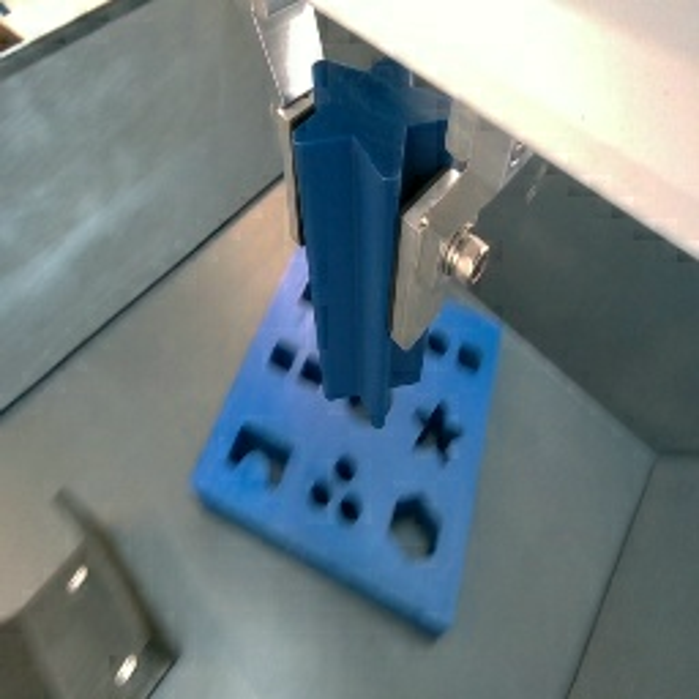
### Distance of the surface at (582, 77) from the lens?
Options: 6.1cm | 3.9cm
6.1cm

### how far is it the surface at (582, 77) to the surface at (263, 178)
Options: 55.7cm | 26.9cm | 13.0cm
55.7cm

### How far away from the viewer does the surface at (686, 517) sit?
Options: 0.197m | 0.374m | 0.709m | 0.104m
0.374m

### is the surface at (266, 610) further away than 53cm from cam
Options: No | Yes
No

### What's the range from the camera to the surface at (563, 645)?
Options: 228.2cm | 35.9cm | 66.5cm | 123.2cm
35.9cm

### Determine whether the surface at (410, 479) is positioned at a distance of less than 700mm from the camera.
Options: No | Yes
Yes

